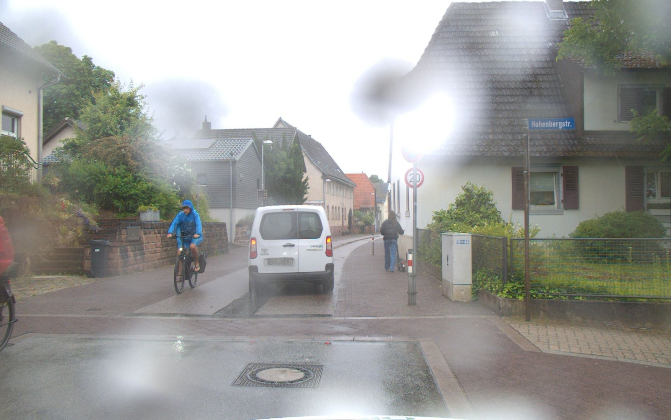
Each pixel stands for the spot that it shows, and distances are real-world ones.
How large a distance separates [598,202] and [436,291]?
9.36 metres

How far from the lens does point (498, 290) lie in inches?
338

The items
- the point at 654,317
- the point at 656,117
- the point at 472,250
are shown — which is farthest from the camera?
the point at 656,117

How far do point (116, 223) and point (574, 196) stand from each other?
48.2 feet

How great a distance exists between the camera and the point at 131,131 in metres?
25.3

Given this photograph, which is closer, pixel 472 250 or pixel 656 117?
pixel 472 250

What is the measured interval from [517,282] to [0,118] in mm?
16750

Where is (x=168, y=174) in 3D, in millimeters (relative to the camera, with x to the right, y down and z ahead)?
(-6625, -1188, 21718)

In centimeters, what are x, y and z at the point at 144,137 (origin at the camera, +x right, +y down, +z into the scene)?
(-793, -264, 2274)

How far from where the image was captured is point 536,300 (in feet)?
26.5

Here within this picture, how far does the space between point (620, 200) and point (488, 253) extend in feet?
33.2

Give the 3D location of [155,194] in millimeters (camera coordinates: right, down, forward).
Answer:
(-6777, -419, 20610)

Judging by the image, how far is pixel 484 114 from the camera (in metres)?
18.7

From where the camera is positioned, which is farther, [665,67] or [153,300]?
[665,67]

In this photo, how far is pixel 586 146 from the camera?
1758cm

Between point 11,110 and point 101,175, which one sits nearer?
point 11,110

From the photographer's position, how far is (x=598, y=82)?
59.0ft

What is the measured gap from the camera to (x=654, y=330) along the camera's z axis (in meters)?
7.30

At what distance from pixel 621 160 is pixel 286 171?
29.6 meters

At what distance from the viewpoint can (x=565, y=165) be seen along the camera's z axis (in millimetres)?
17523

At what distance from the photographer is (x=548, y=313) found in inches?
318

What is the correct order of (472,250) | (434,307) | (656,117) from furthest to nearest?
1. (656,117)
2. (472,250)
3. (434,307)

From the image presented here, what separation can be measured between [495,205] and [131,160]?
12.9 metres
